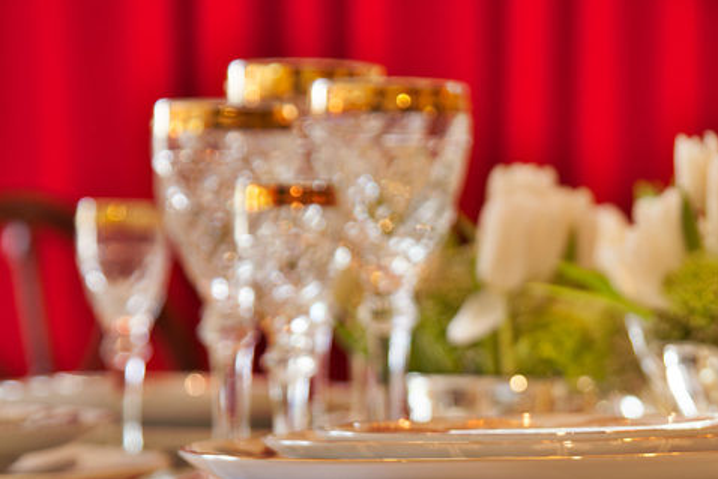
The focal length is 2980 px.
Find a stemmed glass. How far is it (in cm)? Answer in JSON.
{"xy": [389, 200], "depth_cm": 154.6}
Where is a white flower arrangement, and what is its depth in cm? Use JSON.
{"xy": [693, 259], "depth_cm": 163.5}
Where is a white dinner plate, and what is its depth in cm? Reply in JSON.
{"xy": [559, 472], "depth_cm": 112.9}
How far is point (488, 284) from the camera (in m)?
1.805
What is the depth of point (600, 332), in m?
1.819
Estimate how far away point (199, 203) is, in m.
1.623
